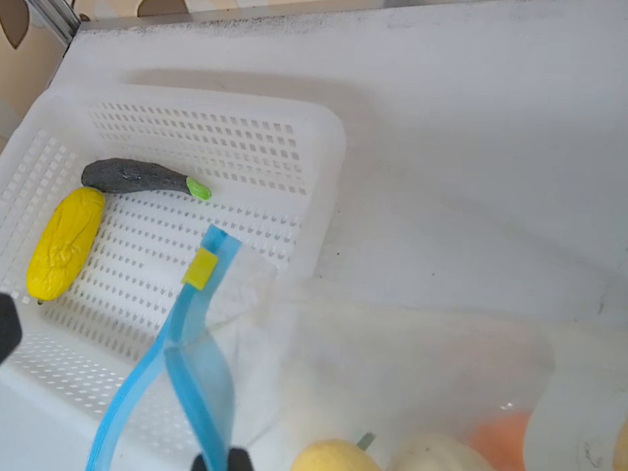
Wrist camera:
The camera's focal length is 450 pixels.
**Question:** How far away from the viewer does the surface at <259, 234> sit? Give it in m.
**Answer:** 0.427 meters

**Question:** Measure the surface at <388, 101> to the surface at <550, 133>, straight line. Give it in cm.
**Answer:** 13.4 centimeters

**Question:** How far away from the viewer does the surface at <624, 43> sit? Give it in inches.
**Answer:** 17.0 inches

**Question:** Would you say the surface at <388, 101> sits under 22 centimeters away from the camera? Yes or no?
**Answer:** no

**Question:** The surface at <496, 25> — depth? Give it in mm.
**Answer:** 467 millimeters

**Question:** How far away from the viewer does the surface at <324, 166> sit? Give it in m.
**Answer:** 0.324 meters

